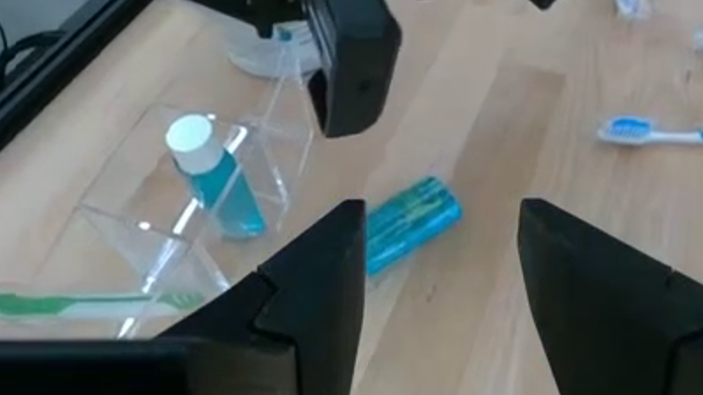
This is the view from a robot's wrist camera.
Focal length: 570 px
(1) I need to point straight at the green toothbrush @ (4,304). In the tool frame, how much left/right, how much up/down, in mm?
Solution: Move 163 millimeters to the left and 91 millimeters down.
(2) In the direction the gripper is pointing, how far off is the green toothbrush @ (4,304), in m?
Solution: About 0.090 meters, forward only.
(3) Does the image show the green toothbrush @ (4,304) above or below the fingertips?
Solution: In the image, the green toothbrush @ (4,304) is below the fingertips.
